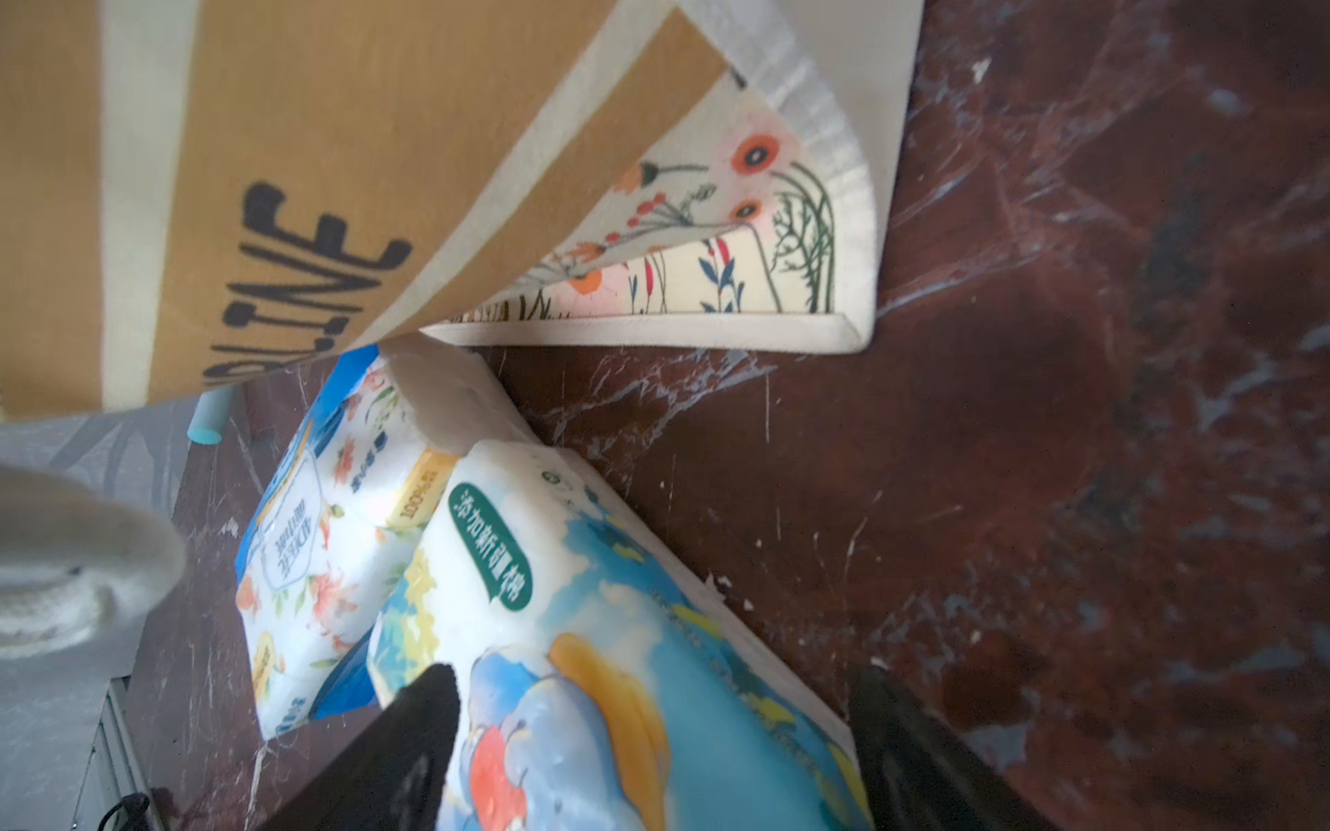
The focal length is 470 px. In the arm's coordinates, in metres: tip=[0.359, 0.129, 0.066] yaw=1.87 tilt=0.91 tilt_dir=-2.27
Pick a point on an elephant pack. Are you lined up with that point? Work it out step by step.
Elephant pack: at (612, 648)
Where the gripper would land, going straight down: (652, 684)
Offset right in the picture ≈ -0.010 m
Offset up in the picture ≈ 0.006 m
Picture right, in the arm's axes = (cos(yaw), sin(yaw)) = (cos(1.87), sin(1.87)) = (-0.295, 0.956)
Picture up, in the arm's axes = (-sin(yaw), cos(yaw)) = (-0.956, -0.295)
Move = offset right × picture right + offset up × picture up = -0.010 × (-0.295, 0.956) + 0.006 × (-0.956, -0.295) = (-0.003, -0.011) m
New position = tip + move = (0.359, 0.129) + (-0.003, -0.011) = (0.356, 0.118) m
Length of the move = √((-0.003)² + (-0.011)²) = 0.011 m
Lined up (within 0.02 m)? 0.011 < 0.02, so yes
